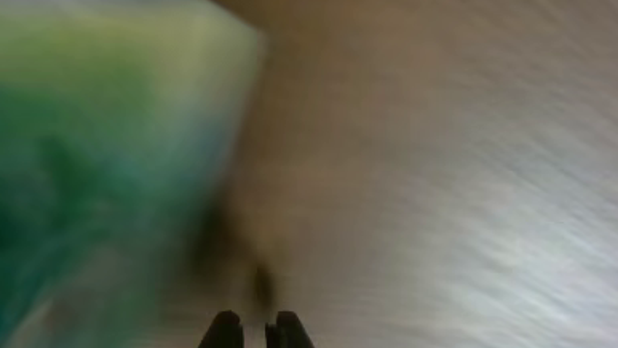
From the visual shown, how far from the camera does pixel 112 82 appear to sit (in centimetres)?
8.0

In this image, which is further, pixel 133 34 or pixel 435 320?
pixel 435 320

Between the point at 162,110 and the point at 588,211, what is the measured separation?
0.08 m

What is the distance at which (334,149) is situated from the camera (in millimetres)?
90

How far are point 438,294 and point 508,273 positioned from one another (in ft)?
0.04

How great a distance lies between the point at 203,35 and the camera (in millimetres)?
79

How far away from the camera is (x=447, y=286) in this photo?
0.340 ft

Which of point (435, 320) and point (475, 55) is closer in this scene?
point (475, 55)

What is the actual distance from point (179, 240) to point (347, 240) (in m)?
0.03

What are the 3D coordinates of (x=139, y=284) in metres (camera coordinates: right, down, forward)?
(-0.032, 0.021, 0.096)

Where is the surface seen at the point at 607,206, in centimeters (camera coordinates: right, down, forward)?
(5.3, 0.6, 9.8)

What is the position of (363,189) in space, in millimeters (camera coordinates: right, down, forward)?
(9, 3, 94)

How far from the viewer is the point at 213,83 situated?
83mm

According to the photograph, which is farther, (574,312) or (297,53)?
(574,312)

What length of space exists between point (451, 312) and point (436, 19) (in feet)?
0.19

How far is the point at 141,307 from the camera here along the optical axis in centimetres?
9.9

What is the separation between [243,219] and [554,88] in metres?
0.06

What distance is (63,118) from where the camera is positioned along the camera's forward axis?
81mm

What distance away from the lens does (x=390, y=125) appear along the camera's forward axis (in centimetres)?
8.9

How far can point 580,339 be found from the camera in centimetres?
11.0

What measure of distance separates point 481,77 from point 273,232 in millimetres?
44
